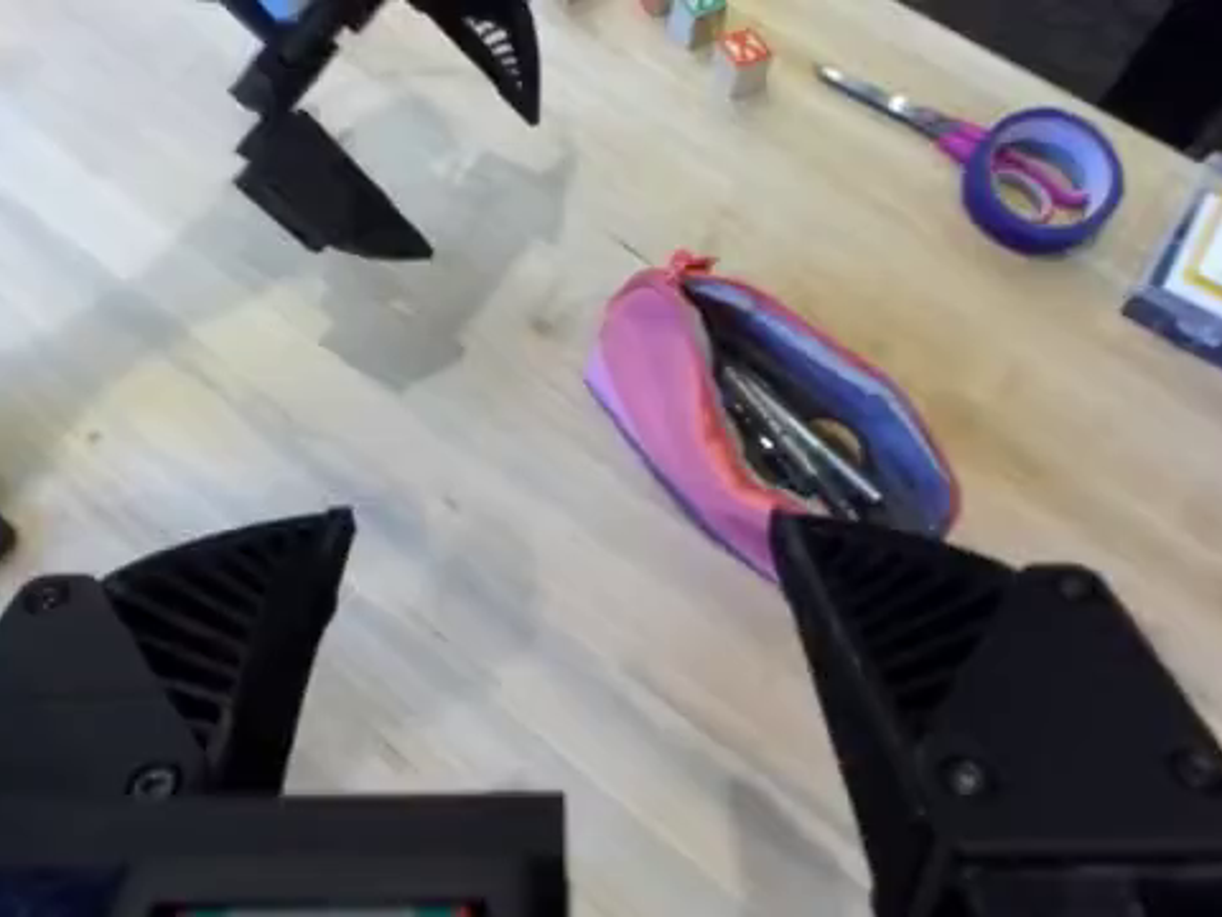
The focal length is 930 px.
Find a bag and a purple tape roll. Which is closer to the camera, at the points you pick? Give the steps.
Bag: at (691, 319), depth ≈ 49.1 cm
Purple tape roll: at (1037, 128), depth ≈ 63.1 cm
Comparison: 49.1 < 63.1
Answer: bag
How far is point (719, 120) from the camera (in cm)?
66.7
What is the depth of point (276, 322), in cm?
59.2
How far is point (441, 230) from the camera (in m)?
0.623
